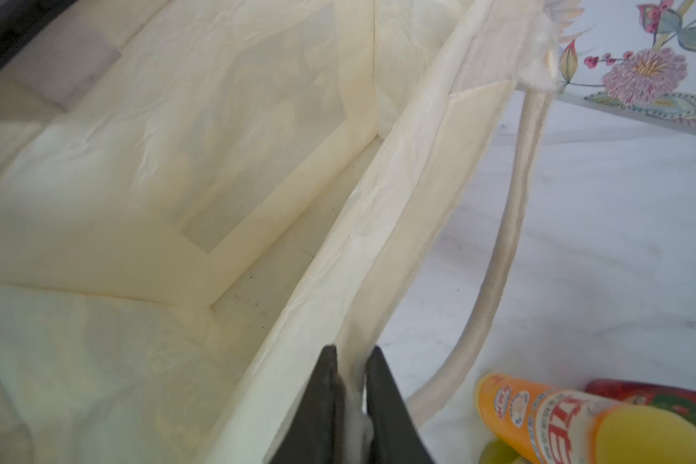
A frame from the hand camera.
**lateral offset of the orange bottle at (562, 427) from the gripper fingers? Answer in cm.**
Right by 12.0 centimetres.

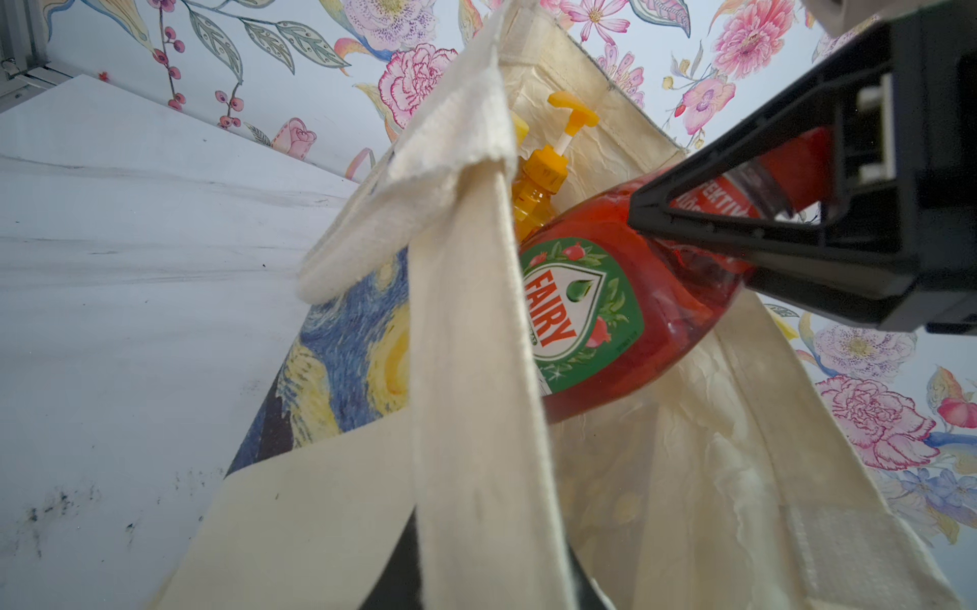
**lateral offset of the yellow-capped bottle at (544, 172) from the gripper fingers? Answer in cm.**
Right by 4.9 centimetres.

